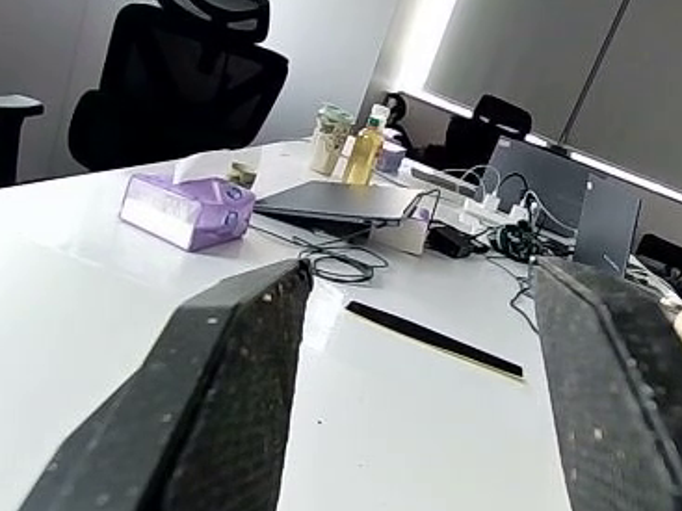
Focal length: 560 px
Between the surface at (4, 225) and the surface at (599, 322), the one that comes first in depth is the surface at (599, 322).
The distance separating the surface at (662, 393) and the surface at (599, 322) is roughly 1.2 cm.
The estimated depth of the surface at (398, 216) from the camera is 82.8 cm.
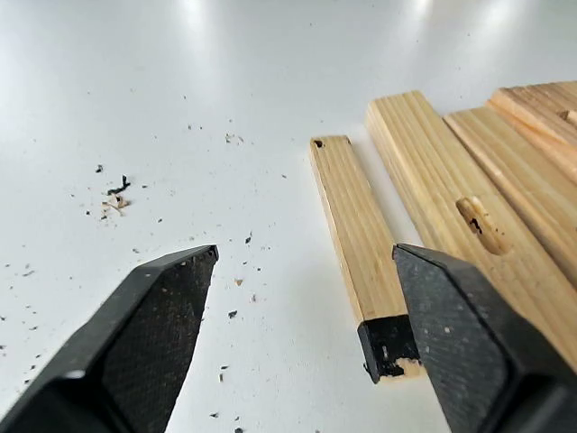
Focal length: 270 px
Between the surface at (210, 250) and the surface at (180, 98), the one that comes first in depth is the surface at (210, 250).
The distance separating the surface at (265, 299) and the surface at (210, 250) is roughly 3.2 cm.
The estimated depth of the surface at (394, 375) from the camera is 9.3 cm.
